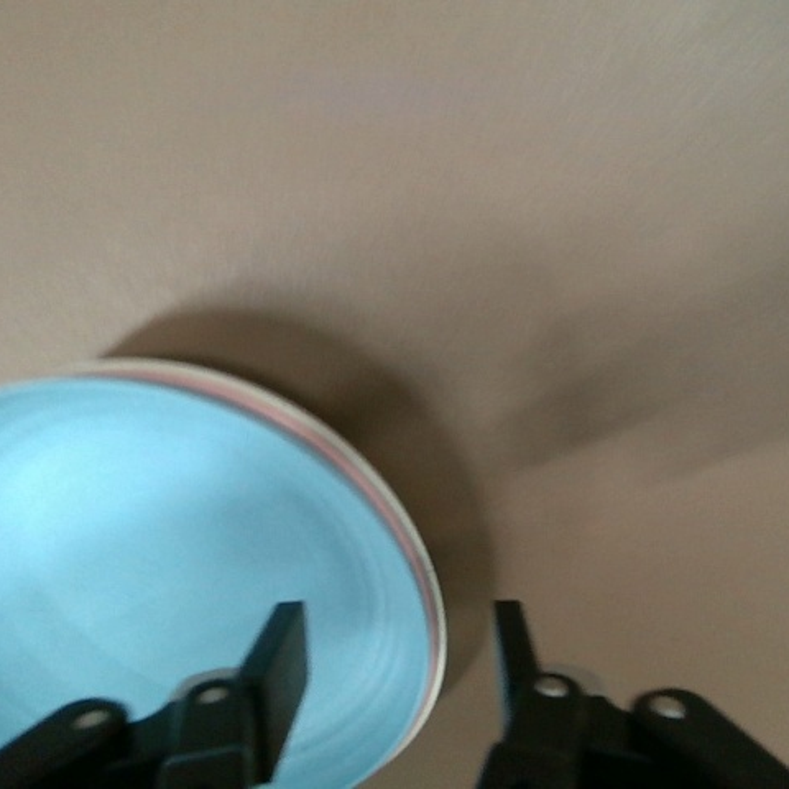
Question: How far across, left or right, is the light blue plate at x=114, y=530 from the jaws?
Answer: Roughly 112 mm left for the light blue plate at x=114, y=530.

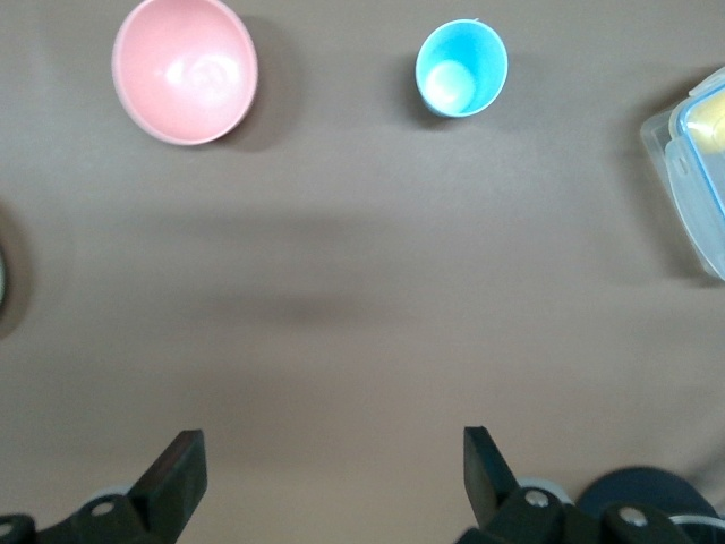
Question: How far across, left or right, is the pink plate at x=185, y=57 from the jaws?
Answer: Roughly 174 mm left for the pink plate at x=185, y=57.

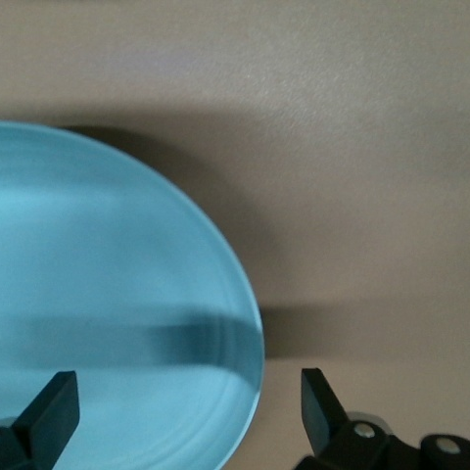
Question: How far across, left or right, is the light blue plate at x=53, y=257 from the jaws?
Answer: Roughly 59 mm left for the light blue plate at x=53, y=257.

